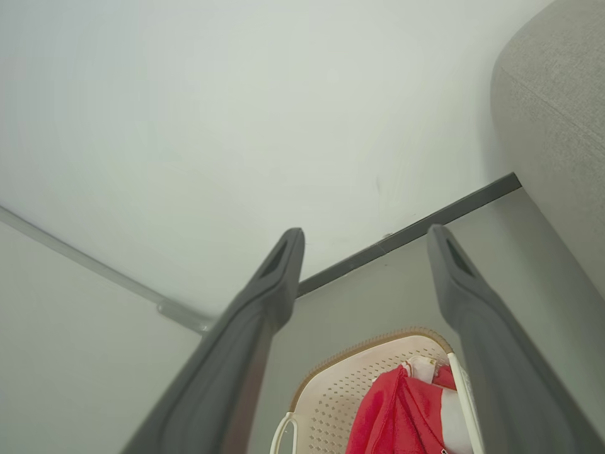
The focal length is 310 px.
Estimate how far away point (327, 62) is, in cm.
50.0
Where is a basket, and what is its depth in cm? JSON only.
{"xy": [333, 388], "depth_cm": 53.3}
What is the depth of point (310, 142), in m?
0.598
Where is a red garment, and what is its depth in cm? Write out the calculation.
Location: (397, 420)
Edge pixels: (358, 409), (440, 409)
Size in the image = 440 − 358 = 82 px
Real size ≈ 11.3 cm
Depth = focal length × real size ÷ size in the image = 310 × 11.3 ÷ 82 = 42.7 cm
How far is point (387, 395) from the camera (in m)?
0.429
